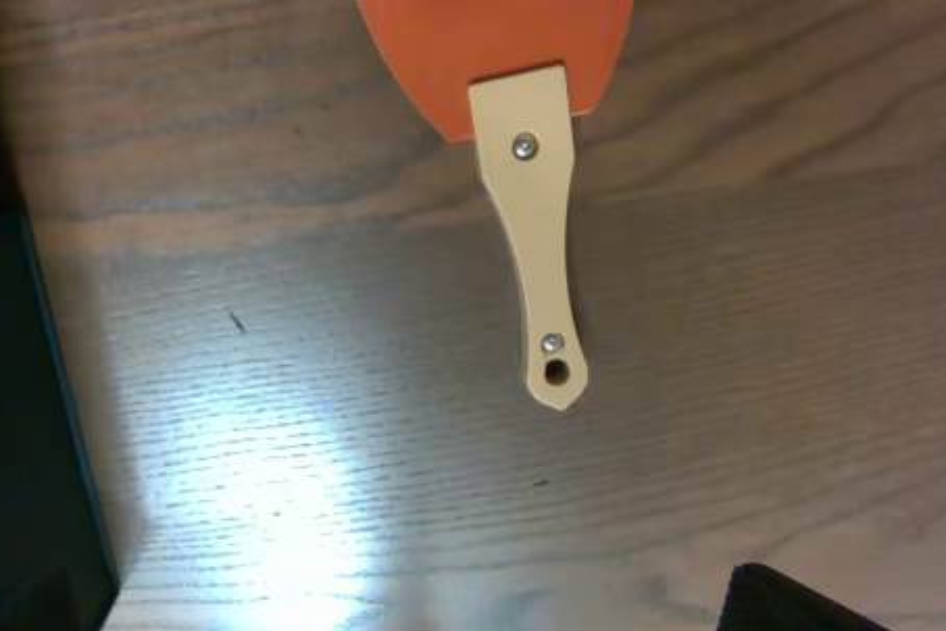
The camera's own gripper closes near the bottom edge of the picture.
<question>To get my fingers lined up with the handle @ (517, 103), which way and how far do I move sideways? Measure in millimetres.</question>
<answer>right by 41</answer>
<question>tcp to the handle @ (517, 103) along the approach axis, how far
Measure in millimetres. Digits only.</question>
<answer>178</answer>
